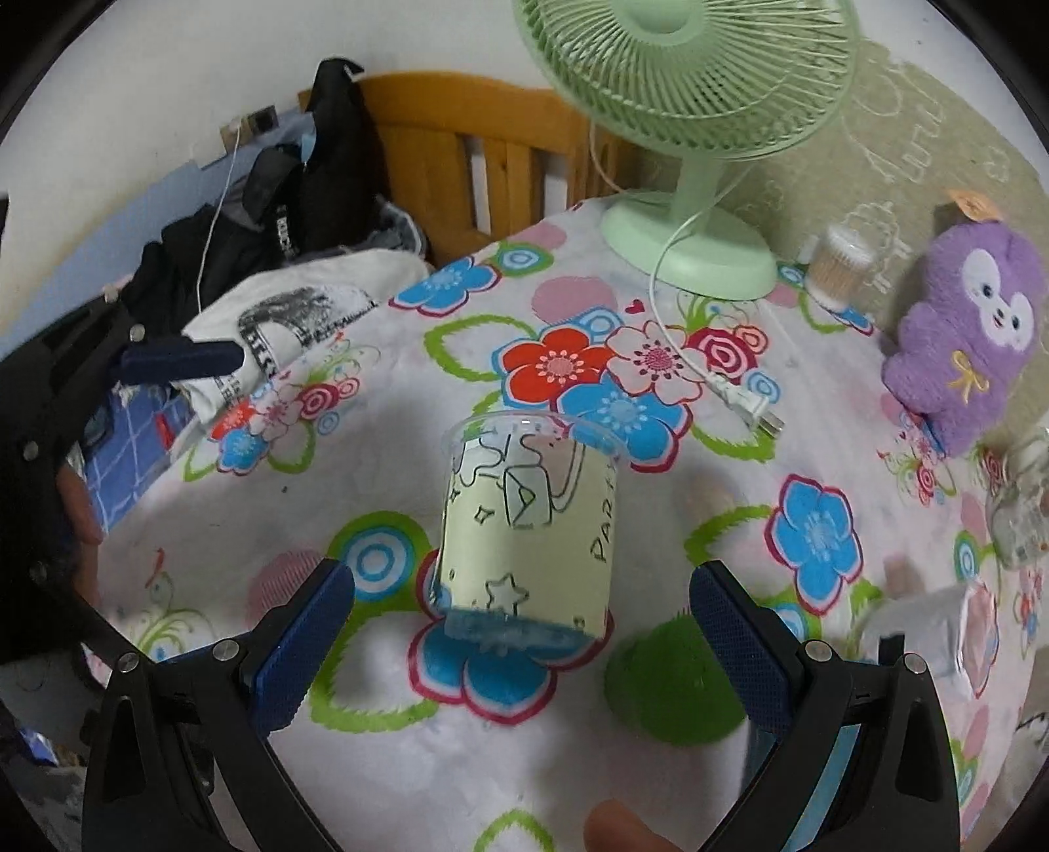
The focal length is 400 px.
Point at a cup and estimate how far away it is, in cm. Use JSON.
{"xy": [528, 524], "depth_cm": 12.0}
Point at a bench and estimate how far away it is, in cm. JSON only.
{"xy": [407, 740], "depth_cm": 13.5}
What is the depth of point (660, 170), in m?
0.363
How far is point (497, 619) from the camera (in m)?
0.114
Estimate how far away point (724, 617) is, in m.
0.086
